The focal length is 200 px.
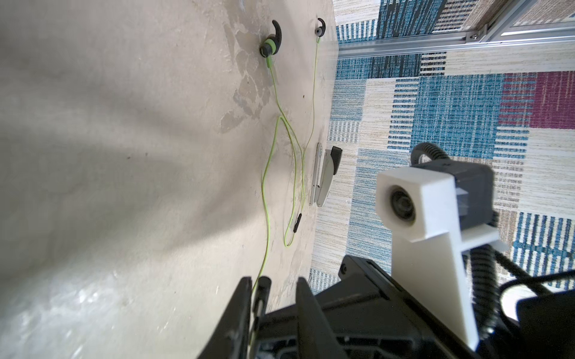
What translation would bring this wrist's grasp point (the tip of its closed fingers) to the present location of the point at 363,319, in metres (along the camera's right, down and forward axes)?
(0.046, 0.025, 0.016)

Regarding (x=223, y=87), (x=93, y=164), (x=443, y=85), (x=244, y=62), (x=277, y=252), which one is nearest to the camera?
(x=93, y=164)

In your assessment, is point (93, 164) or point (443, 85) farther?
point (443, 85)

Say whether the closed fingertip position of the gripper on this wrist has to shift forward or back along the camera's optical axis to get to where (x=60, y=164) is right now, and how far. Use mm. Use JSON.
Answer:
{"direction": "back", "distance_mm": 24}

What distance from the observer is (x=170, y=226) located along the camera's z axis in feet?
0.385

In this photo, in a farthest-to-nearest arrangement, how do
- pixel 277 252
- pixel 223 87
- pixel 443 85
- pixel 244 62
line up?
1. pixel 443 85
2. pixel 277 252
3. pixel 244 62
4. pixel 223 87

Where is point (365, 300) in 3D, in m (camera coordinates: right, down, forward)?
(0.053, 0.074, 0.125)

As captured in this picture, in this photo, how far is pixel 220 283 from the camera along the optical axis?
17.0cm

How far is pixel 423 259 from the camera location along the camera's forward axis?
0.116m

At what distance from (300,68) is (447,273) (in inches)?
11.26

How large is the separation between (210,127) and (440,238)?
150 mm

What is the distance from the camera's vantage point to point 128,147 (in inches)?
3.64

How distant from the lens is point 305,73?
323 millimetres

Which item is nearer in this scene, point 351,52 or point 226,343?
point 226,343

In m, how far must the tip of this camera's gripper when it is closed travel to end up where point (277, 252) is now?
0.215

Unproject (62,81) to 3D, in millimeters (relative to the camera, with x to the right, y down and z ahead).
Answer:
(-76, -30, 70)

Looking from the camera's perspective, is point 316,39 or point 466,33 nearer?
point 316,39

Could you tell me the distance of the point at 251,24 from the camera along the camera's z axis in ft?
0.560

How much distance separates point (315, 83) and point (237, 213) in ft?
1.015

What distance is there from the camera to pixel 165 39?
103 millimetres

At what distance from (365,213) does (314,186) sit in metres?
0.265

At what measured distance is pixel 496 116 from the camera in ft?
1.762

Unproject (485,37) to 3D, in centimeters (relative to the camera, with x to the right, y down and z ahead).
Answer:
(53.0, -33.0, 51.7)

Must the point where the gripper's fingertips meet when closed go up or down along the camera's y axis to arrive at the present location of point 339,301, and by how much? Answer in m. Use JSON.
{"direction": "down", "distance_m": 0.023}

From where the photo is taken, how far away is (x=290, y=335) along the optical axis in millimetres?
105

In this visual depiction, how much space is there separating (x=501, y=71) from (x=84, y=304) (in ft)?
2.840
